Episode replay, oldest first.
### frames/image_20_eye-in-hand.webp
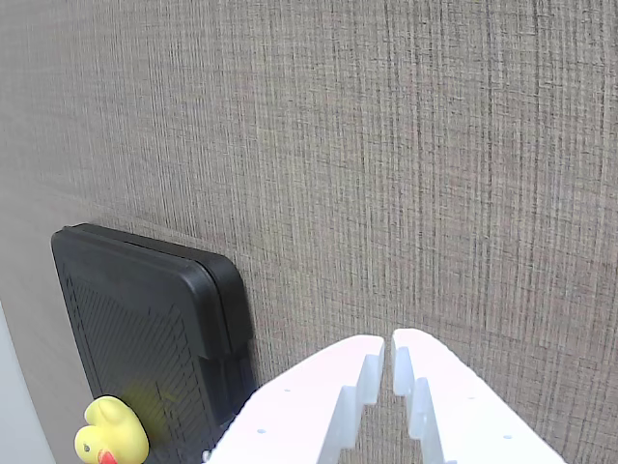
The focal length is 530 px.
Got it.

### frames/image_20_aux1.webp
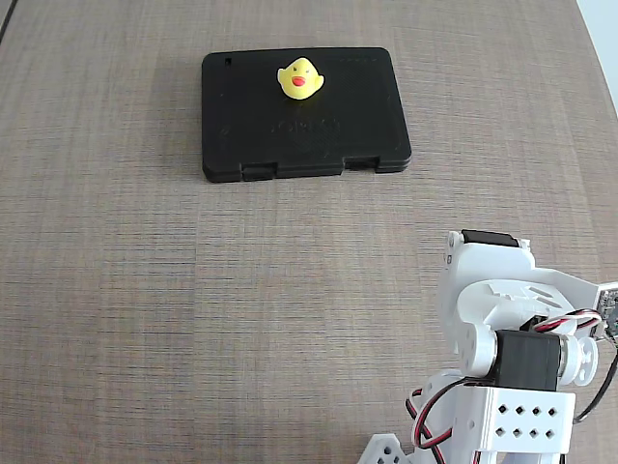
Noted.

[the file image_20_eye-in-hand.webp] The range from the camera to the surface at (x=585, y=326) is 11cm.
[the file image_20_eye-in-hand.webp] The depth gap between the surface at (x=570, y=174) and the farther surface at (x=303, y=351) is 6cm.
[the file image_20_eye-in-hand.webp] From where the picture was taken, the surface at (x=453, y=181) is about 12cm away.
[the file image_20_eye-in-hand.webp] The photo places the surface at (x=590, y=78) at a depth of 9cm.
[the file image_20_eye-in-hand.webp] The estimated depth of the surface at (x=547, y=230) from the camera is 11cm.
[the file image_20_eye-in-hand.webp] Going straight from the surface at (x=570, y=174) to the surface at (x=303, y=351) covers 10cm.
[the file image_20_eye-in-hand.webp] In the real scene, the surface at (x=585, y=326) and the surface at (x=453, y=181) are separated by 5cm, point to point.
